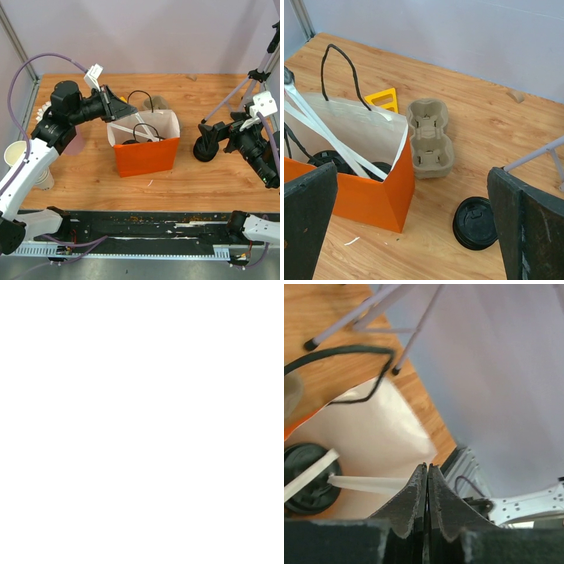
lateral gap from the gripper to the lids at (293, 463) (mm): left by 158
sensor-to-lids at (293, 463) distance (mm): 315
